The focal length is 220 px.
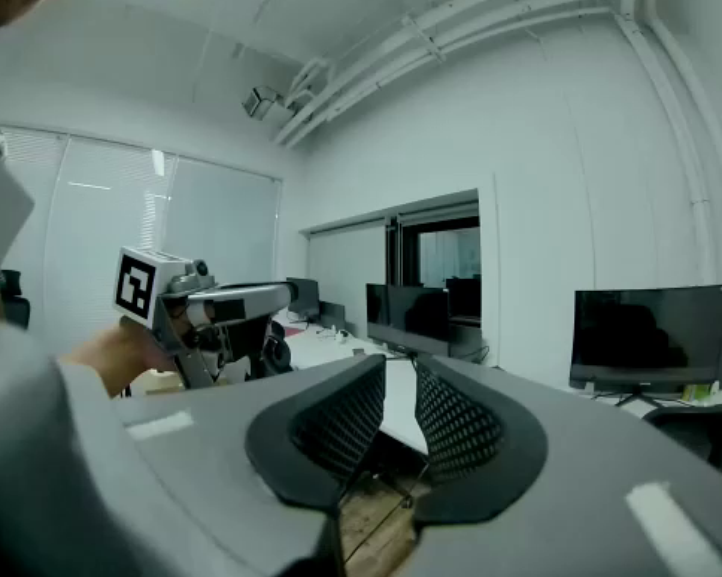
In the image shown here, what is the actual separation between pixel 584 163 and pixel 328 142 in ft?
7.811

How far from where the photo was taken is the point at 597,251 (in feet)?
2.170

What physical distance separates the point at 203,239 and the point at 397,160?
6.685 ft

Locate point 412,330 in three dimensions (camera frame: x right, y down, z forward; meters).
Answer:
(0.277, 0.235, 1.222)

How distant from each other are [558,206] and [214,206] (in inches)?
113.33

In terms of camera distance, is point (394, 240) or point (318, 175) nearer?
point (394, 240)

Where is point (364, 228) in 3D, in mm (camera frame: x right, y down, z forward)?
(25, -540, 2007)

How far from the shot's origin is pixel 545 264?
2.795 ft

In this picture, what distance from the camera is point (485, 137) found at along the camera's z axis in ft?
3.251

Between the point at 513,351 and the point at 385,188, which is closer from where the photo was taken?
the point at 513,351

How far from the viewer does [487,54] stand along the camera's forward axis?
0.860 meters

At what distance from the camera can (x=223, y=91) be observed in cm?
183.7

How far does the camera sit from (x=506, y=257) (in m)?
0.994

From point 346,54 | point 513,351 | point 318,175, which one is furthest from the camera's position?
point 318,175

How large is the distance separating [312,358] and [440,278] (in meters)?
1.028

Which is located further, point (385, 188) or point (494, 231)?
point (385, 188)

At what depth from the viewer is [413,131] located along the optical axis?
1.366m

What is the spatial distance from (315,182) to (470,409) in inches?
105.53

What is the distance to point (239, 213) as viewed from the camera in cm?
228.6

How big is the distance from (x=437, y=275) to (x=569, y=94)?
4.695 ft

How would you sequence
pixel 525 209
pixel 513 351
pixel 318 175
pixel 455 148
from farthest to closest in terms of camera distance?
pixel 318 175 > pixel 455 148 > pixel 513 351 > pixel 525 209

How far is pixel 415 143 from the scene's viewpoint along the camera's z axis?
1367 millimetres

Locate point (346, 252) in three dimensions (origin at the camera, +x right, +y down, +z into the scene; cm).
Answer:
(-14.4, -34.7, 220.7)
